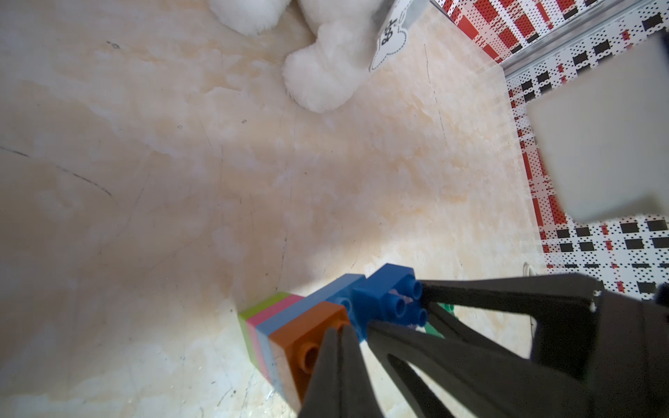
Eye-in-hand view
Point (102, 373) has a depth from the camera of 11.2 cm.
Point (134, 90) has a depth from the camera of 13.8 cm.
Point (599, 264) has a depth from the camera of 51.2 cm.
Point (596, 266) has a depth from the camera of 51.6 cm.
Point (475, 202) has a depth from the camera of 37.3 cm.
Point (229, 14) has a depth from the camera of 17.0 cm.
